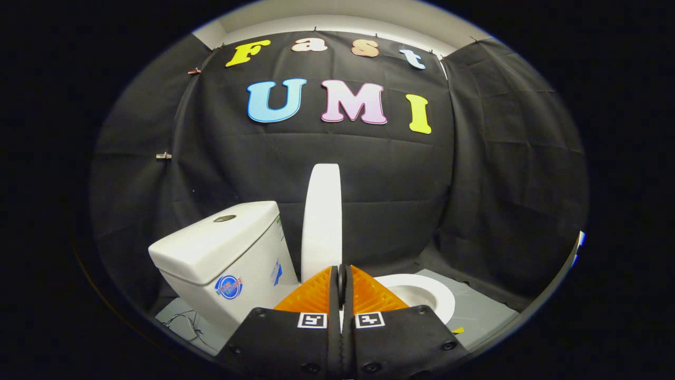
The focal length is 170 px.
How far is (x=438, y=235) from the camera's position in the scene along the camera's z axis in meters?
1.033

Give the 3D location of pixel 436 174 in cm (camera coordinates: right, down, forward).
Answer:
(56.0, -15.3, 91.7)

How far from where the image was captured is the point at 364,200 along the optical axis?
83.4 centimetres

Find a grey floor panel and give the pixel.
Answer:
(474, 311)

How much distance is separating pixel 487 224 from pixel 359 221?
755 mm

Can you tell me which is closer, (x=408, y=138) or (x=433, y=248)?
(x=408, y=138)

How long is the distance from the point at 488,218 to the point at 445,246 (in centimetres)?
37.6

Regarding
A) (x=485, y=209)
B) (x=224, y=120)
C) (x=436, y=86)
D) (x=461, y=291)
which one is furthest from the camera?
(x=436, y=86)

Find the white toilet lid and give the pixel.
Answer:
(321, 216)

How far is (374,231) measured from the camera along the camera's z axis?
89.2cm

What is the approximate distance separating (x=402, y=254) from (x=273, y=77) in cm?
141.8

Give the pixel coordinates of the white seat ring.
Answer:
[430,295]

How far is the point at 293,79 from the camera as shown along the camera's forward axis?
680mm

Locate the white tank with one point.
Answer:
(211, 253)

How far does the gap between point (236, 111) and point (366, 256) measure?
3.742 feet

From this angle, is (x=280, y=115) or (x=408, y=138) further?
(x=408, y=138)

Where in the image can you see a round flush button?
(224, 218)

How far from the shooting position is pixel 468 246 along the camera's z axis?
0.823 metres

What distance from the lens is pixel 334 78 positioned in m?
0.727

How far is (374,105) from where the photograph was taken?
781mm

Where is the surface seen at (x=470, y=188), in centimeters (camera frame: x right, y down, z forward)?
(76.9, -6.3, 84.0)

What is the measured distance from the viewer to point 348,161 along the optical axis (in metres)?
0.779
